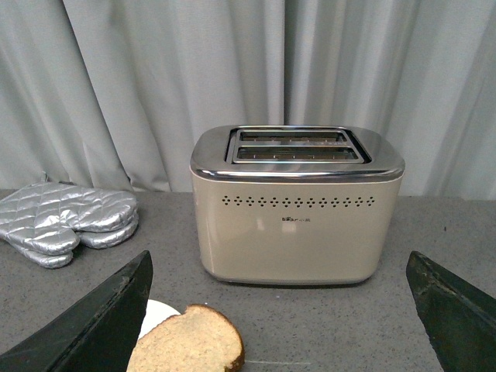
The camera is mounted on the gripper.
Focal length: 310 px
Query: If you covered the half of the photo that doesn't show the part of the plate near 159,311, which half would stay visible, right or left?
Result: Left
Query: When a scanner sweeps this picture from top to bottom, does it reach the bread near 198,340 later than the toaster near 295,201?
Result: Yes
Query: Which side of the photo is the plate near 159,311 on, left or right?
Result: Left
Query: If the bread near 198,340 and the toaster near 295,201 swapped places, which way would the toaster near 295,201 have to move across the image, left or right?
Result: Left
